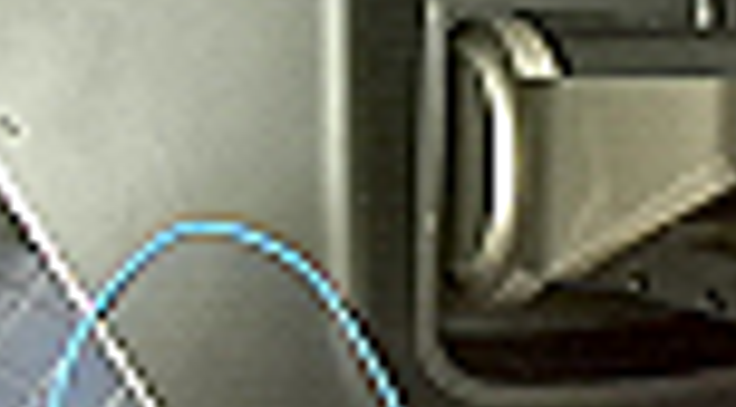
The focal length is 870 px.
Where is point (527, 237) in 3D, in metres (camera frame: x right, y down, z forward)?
(0.061, 0.013, 0.334)

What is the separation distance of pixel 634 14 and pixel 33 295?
0.489 meters

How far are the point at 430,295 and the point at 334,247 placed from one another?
49 millimetres

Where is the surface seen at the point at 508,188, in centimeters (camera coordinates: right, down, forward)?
(5.4, -0.6, 33.6)

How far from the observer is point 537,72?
34.3 cm

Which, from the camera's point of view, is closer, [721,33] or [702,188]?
[702,188]

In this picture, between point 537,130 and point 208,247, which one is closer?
point 537,130

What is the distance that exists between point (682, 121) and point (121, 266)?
23.5 centimetres

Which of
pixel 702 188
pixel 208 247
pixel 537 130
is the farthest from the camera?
pixel 208 247

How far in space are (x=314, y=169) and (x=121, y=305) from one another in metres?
0.102

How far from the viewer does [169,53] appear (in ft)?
1.235

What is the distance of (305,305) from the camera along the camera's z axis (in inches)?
15.61

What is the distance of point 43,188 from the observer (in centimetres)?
36.4

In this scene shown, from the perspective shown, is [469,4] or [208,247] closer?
[208,247]

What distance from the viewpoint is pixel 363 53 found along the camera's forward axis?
15.40 inches

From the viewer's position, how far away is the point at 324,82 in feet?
1.291

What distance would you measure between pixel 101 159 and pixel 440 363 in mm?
172

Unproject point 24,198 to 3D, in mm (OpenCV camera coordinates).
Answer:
(-143, -2, 362)

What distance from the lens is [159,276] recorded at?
14.87 inches

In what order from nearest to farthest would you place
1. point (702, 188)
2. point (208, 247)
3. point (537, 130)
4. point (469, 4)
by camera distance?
point (702, 188) < point (537, 130) < point (208, 247) < point (469, 4)

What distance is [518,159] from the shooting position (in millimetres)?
335

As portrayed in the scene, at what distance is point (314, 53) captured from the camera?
0.392 metres

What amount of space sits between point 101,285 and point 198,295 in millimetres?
41
